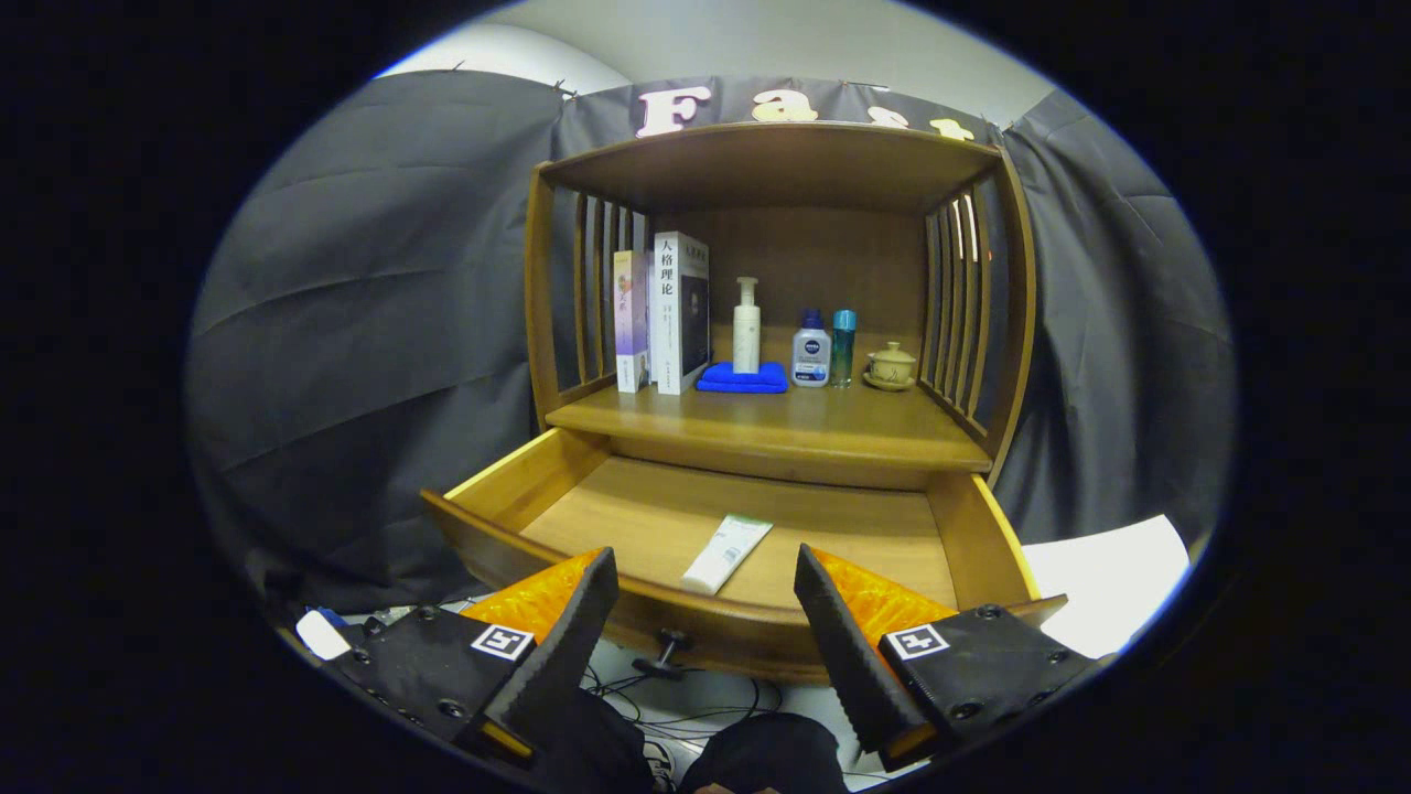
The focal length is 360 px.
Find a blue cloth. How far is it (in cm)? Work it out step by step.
Position in the image: (766, 382)
Edges: (700, 377), (785, 377)
Span in the image = 785 − 700 = 85 px
Actual span ≈ 12.7 cm
Distance = focal length × actual span / span in the image = 360 × 12.7 / 85 = 53.8 cm
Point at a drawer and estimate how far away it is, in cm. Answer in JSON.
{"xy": [570, 497], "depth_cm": 43.4}
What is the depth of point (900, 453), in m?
0.322
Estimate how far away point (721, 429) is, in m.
0.391
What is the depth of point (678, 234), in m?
0.450
